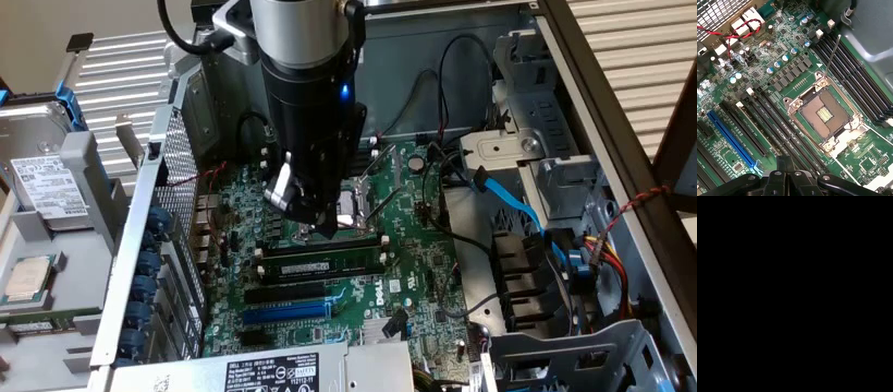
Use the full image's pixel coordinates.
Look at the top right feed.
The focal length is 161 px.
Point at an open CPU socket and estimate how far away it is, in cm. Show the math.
Position in the image: (824, 112)
Opposite edges: (804, 91), (849, 142)
Span in the image = sqrt((849 - 804)^2 + (142 - 91)^2) = 68 px
Actual span ≈ 9.1 cm
Depth = focal length * actual span / span in the image = 161 * 9.1 / 68 = 21.5 cm
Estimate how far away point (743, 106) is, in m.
0.210
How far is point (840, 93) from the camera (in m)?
0.220
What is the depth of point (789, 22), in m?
0.221
